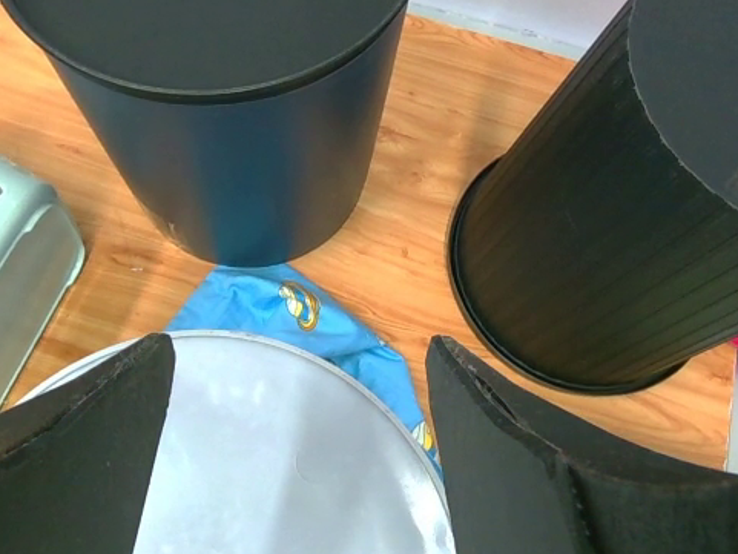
- Estimate how far from the lens the black ribbed bin at <635, 169> is. Answer 'N/A' if you can't see it.
- 0.296 metres
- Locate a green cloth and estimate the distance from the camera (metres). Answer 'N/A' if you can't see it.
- N/A
- distance from camera to the spot at <602, 412>?
- 0.512 metres
